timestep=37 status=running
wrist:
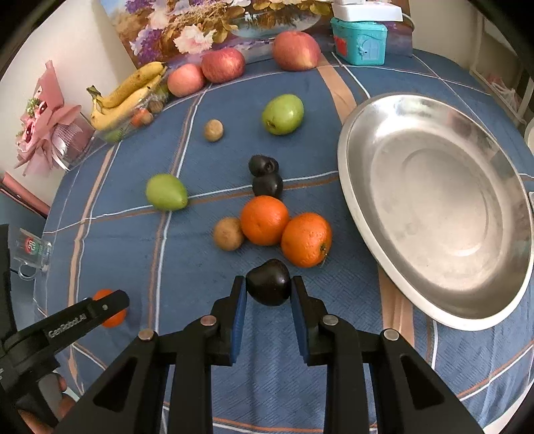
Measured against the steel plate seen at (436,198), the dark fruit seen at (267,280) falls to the left in the image.
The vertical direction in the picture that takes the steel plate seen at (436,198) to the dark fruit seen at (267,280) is down.
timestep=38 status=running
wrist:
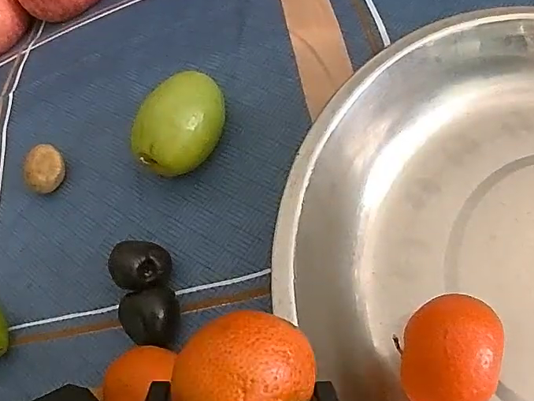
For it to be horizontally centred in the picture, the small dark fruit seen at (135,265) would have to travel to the right.
